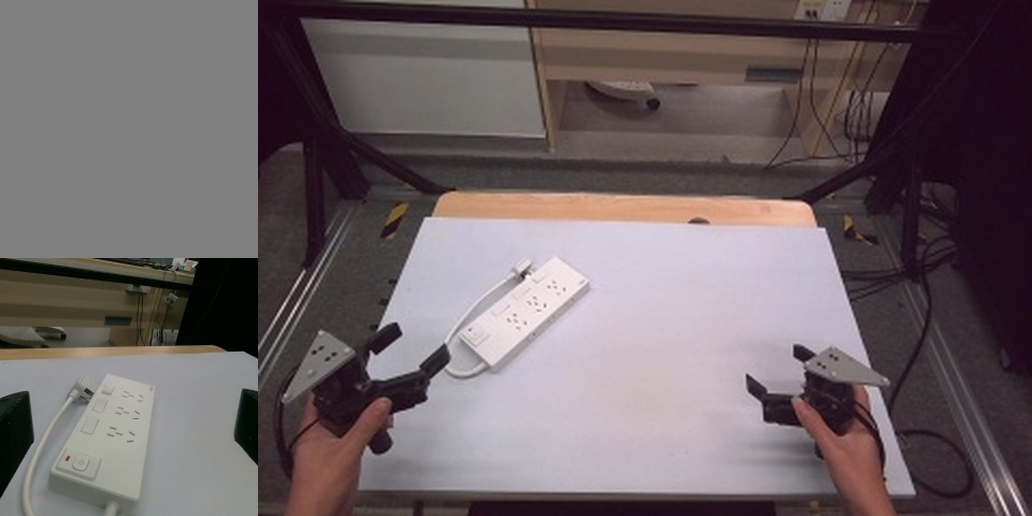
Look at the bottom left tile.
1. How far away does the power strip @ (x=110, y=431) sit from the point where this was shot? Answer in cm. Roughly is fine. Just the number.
27
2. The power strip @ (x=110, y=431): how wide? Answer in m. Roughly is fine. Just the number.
0.08
